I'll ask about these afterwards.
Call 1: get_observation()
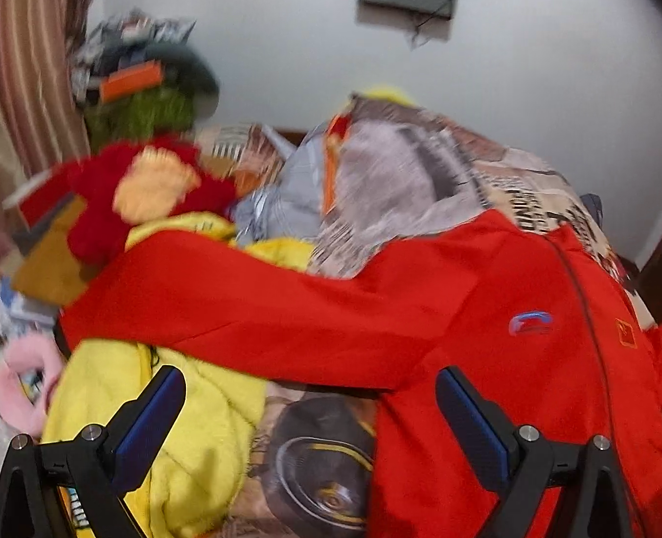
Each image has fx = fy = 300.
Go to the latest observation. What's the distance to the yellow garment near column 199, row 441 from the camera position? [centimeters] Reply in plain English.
The distance between the lens and the yellow garment near column 199, row 441 is 16.4 cm.

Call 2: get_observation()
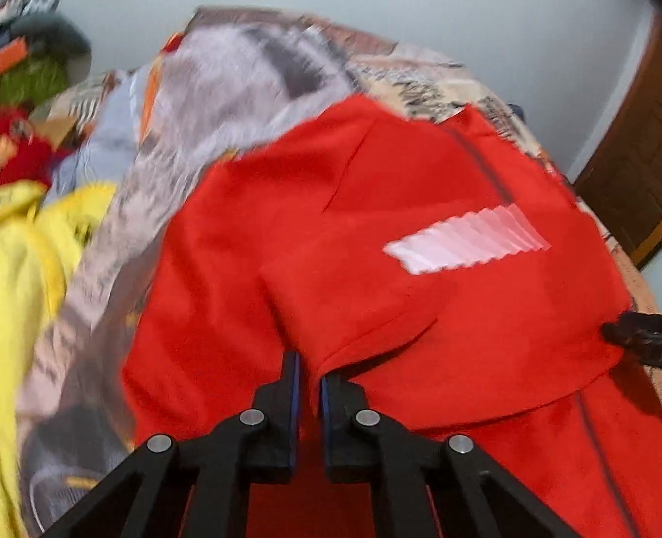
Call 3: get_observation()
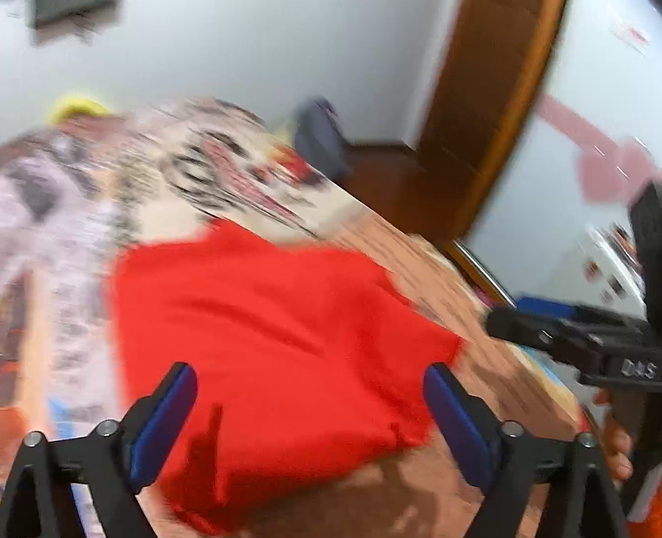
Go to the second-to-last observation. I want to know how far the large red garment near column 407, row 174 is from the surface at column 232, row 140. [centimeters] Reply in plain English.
The distance from the large red garment near column 407, row 174 to the surface at column 232, row 140 is 21.3 cm.

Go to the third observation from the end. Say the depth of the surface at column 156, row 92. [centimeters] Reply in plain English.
In camera coordinates, the surface at column 156, row 92 has a depth of 99.0 cm.

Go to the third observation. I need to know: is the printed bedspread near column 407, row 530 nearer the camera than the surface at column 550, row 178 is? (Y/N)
Y

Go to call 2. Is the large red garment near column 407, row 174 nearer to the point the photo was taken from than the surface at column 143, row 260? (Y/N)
N

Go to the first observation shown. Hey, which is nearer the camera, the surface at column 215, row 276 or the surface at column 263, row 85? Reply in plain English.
From the camera's viewpoint, the closer of the surface at column 215, row 276 and the surface at column 263, row 85 is the surface at column 215, row 276.

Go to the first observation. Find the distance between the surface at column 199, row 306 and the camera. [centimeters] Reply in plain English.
The surface at column 199, row 306 has a depth from the camera of 24.3 cm.

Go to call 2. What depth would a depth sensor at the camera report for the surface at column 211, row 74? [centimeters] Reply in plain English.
The surface at column 211, row 74 is at a depth of 30.0 cm.

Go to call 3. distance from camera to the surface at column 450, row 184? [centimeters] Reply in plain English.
The surface at column 450, row 184 is at a depth of 186.4 cm.

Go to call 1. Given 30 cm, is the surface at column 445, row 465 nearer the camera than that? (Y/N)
Y

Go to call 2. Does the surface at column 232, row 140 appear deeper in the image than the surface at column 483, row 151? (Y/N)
Y

